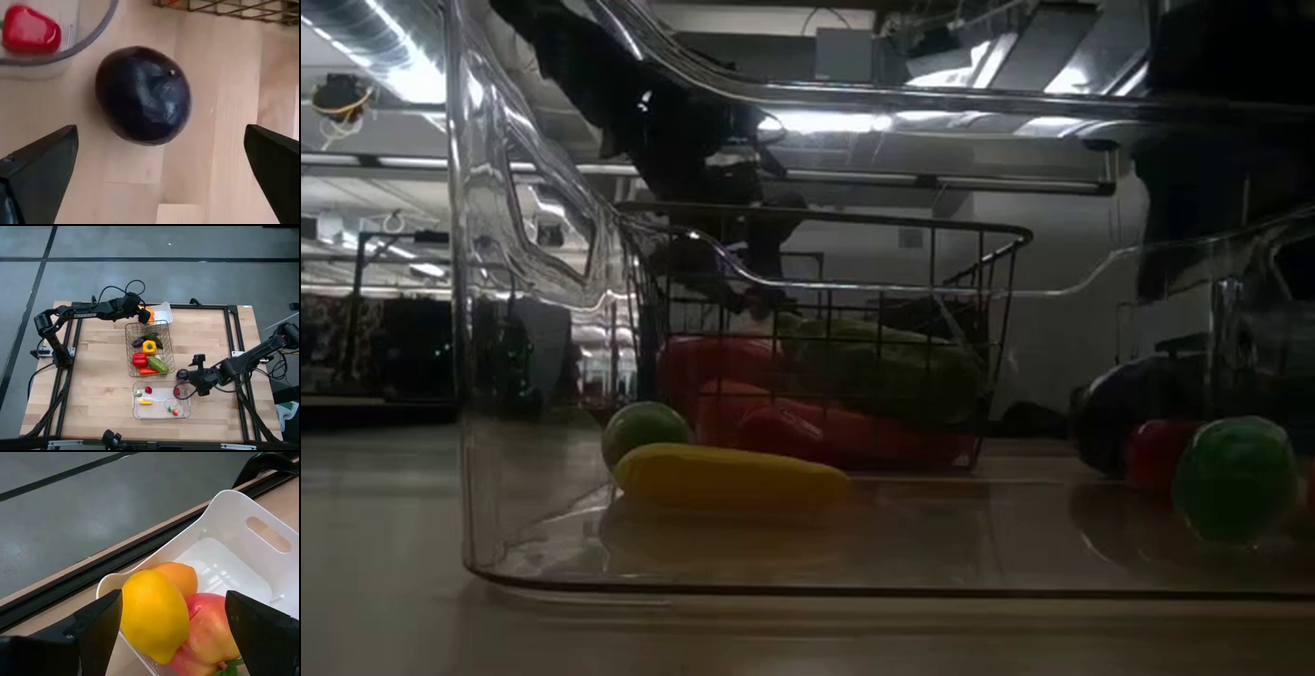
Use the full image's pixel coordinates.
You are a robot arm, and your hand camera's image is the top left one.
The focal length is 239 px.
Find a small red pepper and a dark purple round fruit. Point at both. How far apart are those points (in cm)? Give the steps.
Small red pepper: at (31, 31), depth ≈ 15.1 cm
Dark purple round fruit: at (143, 95), depth ≈ 14.0 cm
Difference across the image ≈ 8.2 cm
Depth difference = 15.1 − 14.0 = 1.1 cm
Distance = √(difference across the image² + depth difference²) = √(8.2² + 1.1²) = 8.3 cm
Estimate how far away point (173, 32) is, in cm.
20.8
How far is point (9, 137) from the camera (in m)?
0.161
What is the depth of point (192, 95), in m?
0.209
